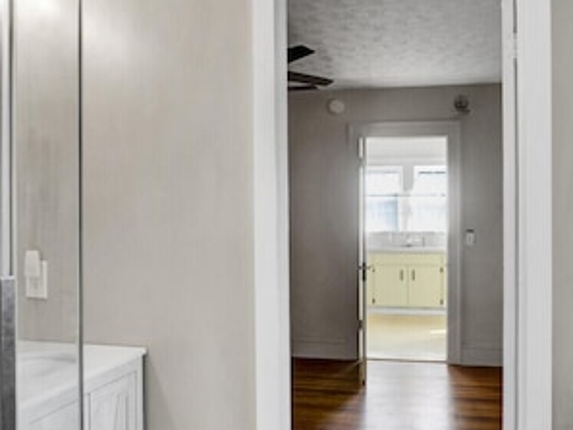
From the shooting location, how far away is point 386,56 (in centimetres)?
459

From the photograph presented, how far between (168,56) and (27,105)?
0.98 meters

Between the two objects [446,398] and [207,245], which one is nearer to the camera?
[207,245]

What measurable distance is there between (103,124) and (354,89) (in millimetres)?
3875

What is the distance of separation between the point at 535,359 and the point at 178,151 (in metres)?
1.29

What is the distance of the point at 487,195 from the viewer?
17.7 ft

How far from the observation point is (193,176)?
6.73 ft

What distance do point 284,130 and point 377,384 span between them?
3.35 metres

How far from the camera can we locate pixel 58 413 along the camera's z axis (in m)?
1.46

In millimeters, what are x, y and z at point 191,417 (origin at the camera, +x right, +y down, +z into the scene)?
(-313, 678, 2039)

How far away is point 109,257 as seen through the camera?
214 centimetres

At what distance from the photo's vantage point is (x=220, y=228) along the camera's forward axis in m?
2.02

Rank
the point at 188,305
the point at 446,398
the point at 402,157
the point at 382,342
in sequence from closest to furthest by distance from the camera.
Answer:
the point at 188,305 < the point at 446,398 < the point at 382,342 < the point at 402,157

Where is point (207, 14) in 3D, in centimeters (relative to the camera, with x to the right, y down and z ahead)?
(-25, -65, 204)

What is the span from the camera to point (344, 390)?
4.69m

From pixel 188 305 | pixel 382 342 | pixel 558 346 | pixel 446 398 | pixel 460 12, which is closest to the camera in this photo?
pixel 558 346

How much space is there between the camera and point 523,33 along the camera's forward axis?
1.77m

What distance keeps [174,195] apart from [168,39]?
0.52 m

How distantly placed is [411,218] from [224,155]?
6711 millimetres

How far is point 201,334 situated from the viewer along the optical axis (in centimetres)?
204

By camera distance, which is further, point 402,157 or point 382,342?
point 402,157

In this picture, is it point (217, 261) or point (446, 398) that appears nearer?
point (217, 261)

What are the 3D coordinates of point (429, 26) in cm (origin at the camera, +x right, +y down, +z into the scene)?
(90, -119, 389)
